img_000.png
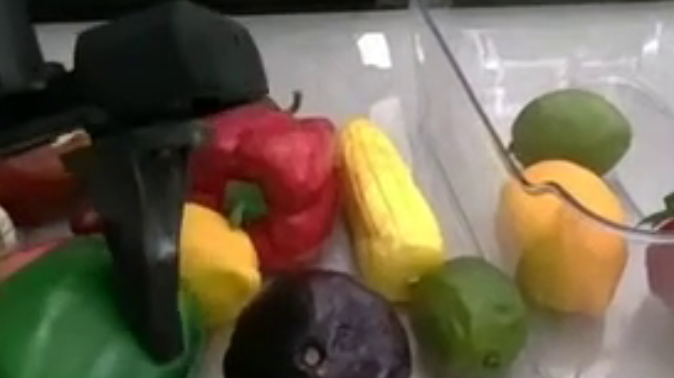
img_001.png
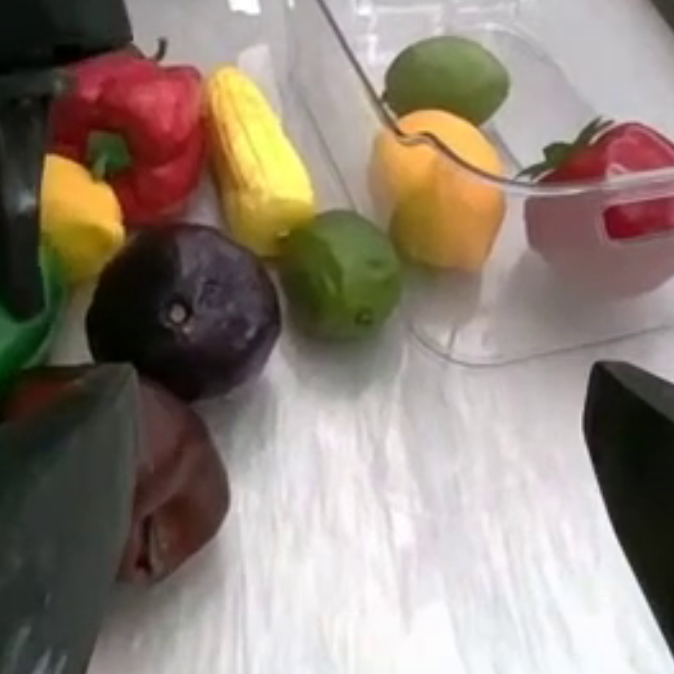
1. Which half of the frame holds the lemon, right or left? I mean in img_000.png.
right
